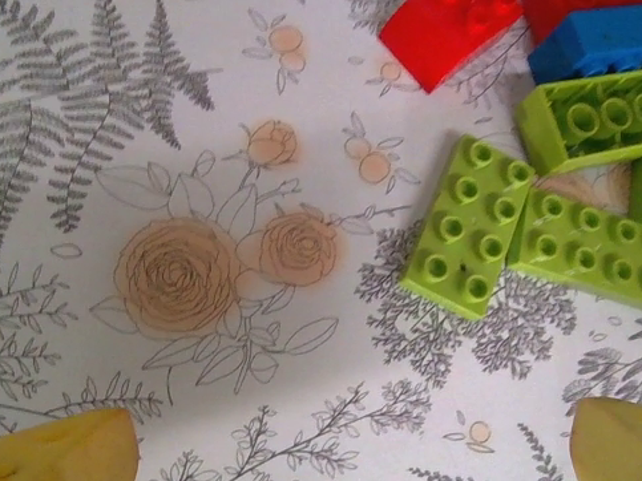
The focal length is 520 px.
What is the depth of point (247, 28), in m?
0.199
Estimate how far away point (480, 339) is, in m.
0.188
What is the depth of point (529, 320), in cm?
19.4
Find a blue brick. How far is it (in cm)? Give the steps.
Pixel: (641, 36)
Edges: (615, 8), (623, 70)
Size in the image = sqrt((623 - 615)**2 + (70 - 8)**2) = 63 px
Actual size ~ 2.4 cm
Depth = focal length * actual size / size in the image = 520 * 2.4 / 63 = 19.8 cm
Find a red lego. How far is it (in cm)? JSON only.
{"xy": [459, 12], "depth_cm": 19.8}
